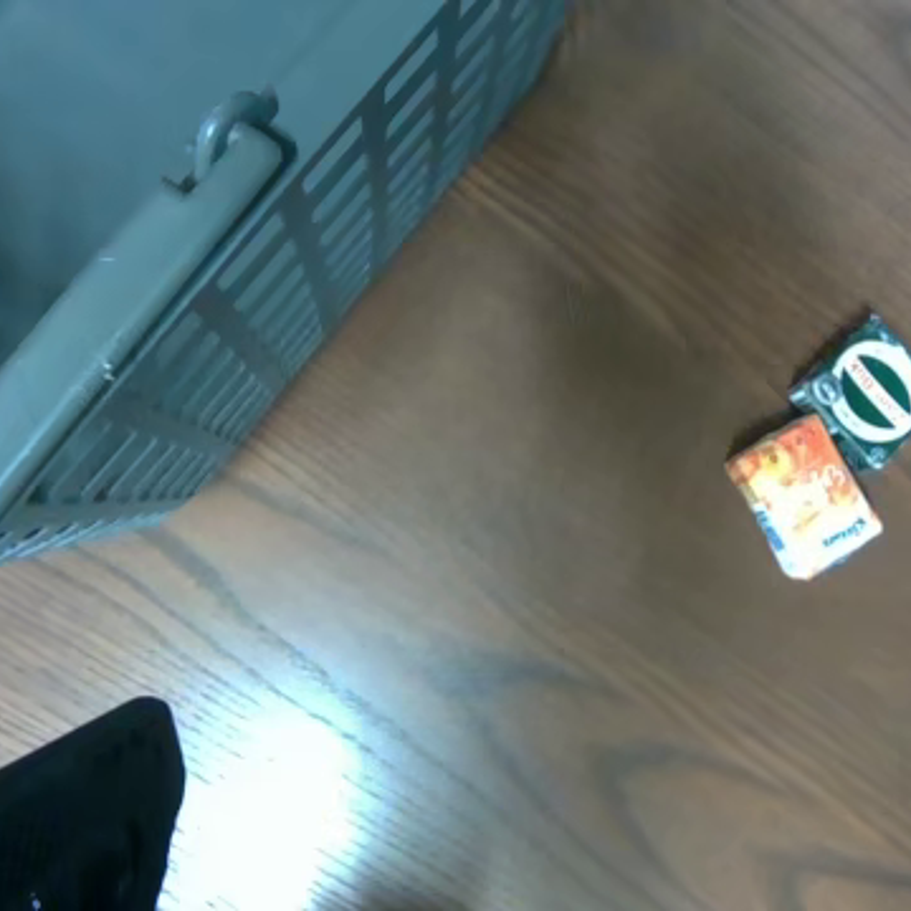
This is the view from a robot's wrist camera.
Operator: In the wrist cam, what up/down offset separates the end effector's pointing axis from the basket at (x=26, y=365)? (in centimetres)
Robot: Up 1.7 cm
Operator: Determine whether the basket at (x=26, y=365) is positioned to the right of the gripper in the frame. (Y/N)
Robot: N
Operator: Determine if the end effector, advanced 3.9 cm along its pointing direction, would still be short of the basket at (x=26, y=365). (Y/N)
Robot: Y
